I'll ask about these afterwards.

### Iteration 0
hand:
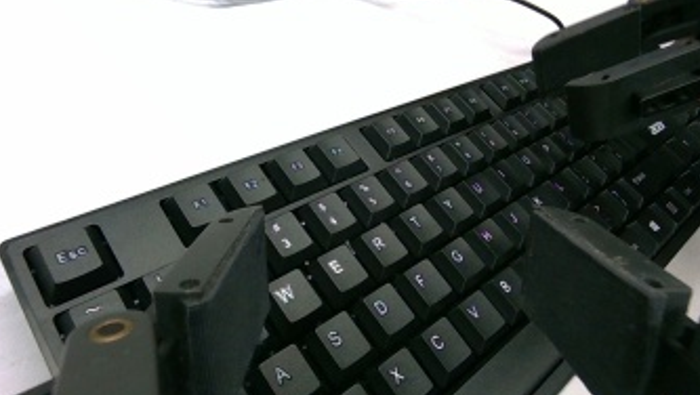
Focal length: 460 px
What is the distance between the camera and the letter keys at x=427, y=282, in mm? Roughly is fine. I'd say 154 mm.

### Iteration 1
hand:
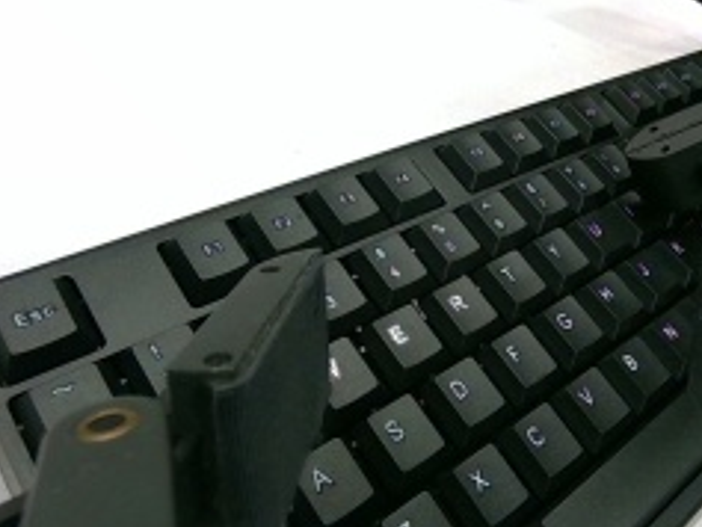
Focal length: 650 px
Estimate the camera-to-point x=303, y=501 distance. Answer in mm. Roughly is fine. It's about 129 mm away.
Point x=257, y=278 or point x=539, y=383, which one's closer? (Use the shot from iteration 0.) Going with point x=257, y=278.
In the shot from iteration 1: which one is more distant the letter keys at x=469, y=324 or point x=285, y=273 The letter keys at x=469, y=324.

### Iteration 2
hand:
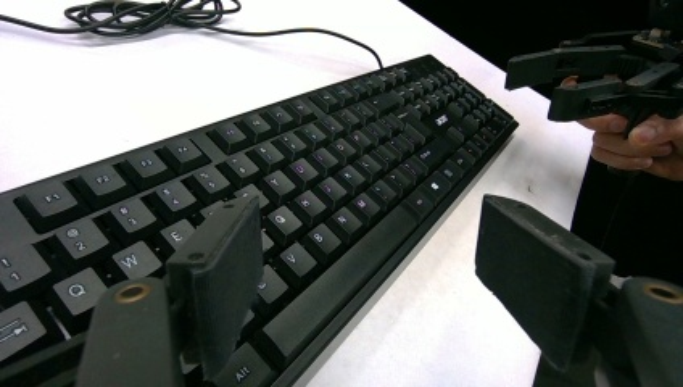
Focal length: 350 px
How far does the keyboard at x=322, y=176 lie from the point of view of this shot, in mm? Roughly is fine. That's 205 mm.
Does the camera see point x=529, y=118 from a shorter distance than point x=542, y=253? nope
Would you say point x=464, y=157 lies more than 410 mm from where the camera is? nope
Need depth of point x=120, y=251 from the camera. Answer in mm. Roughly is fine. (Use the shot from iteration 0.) Somewhere near 133 mm.
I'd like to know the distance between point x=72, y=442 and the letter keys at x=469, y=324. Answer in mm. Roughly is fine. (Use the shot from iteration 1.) The distance is about 105 mm.
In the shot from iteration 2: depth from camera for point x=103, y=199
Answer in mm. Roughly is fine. I'd say 143 mm.
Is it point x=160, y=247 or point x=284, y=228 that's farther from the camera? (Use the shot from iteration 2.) Point x=284, y=228 is more distant.
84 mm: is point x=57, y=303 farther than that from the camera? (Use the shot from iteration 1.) yep
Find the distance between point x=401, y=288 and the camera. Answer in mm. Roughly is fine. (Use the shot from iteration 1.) It's 161 mm away.
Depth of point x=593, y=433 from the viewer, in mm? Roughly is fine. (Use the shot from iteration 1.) Estimated at 149 mm.
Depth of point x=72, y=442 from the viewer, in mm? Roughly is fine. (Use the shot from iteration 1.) Approximately 70 mm.
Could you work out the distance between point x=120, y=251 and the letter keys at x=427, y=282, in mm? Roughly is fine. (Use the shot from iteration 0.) About 96 mm.
